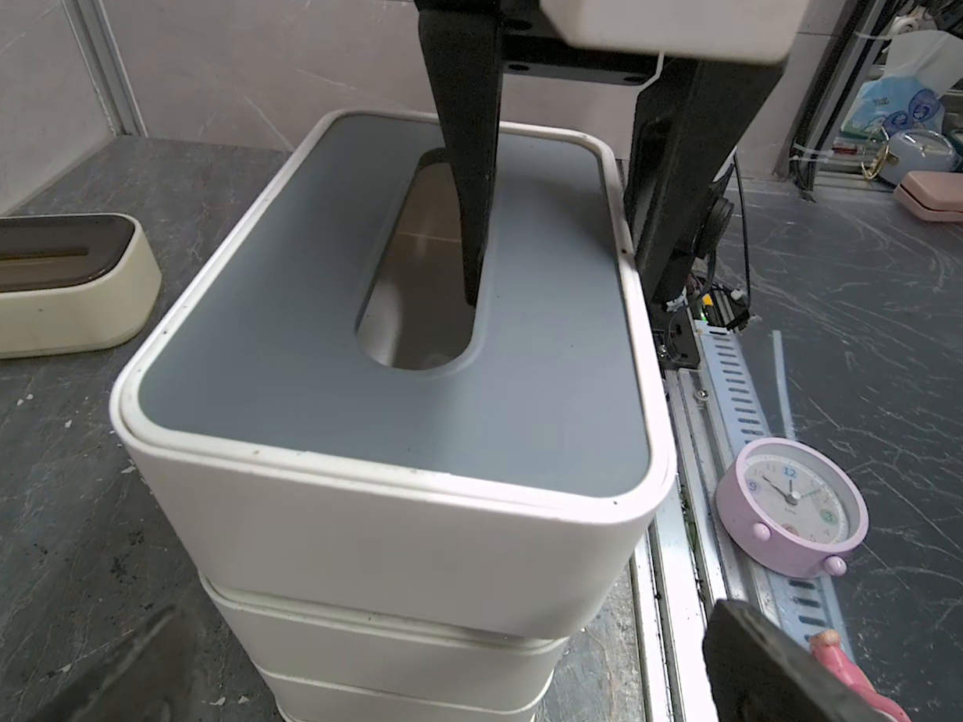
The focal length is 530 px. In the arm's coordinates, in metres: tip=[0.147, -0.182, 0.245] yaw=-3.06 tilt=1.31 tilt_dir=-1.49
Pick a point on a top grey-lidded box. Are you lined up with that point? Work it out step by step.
Top grey-lidded box: pixel (274, 378)
Spot straight below the gripper: below the image
Gap right in the image ≈ -0.040 m
Gap up in the image ≈ 0.044 m
Image right, in the arm's axes = (cos(yaw), sin(yaw)) = (cos(-3.06), sin(-3.06)) = (-0.997, -0.082)
Image up, in the arm's axes = (-sin(yaw), cos(yaw)) = (0.082, -0.997)
Move = gap right × image right + gap up × image up = -0.040 × (-0.997, -0.082) + 0.044 × (0.082, -0.997) = (0.043, -0.041) m
Goal = tip + move = (0.147, -0.182) + (0.043, -0.041) = (0.190, -0.223) m
Distance to move = √(0.043² + (-0.041)²) = 0.059 m
Lined up (within 0.02 m)? 0.059 ≥ 0.02, so no
